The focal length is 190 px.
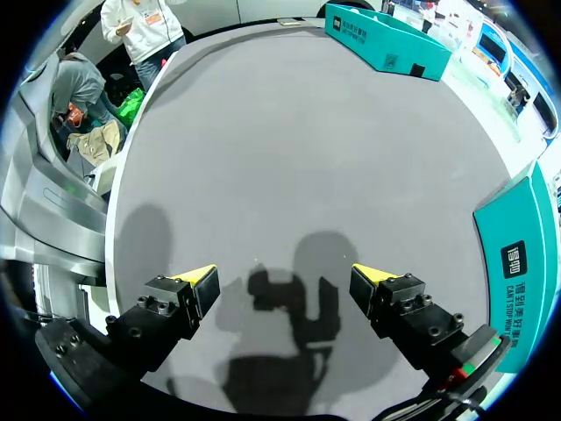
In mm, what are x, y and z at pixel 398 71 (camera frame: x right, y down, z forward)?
(313, -358, 344)

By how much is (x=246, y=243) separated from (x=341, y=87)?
0.339 metres

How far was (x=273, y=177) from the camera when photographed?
0.781ft

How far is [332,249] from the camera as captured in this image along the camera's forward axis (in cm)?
19.9

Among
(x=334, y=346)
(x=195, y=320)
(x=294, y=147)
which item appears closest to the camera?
(x=195, y=320)

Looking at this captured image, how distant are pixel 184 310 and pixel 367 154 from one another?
0.892ft

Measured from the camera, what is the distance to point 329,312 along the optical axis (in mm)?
172

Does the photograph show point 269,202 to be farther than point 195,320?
Yes

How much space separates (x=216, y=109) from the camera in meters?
0.304

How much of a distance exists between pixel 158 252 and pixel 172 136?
0.212m

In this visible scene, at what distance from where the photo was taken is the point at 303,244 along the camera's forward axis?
0.668 ft

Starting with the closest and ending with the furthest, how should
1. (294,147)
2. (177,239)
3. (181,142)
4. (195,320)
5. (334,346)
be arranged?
(195,320), (334,346), (177,239), (294,147), (181,142)

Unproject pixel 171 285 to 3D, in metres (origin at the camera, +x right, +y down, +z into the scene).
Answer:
(-0.053, 0.039, 0.068)

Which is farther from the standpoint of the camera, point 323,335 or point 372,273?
point 323,335

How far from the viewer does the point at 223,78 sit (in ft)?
1.158

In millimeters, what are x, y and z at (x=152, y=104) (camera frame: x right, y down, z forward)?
(-352, -260, 354)

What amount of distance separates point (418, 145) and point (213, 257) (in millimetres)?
361

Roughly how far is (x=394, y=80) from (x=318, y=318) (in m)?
0.524

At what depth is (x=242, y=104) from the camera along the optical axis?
302mm

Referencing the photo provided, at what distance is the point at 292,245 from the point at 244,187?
0.311 feet

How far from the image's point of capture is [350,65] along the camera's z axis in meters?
0.358

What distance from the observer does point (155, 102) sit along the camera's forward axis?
35.7 centimetres

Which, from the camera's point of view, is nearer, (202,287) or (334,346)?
(202,287)
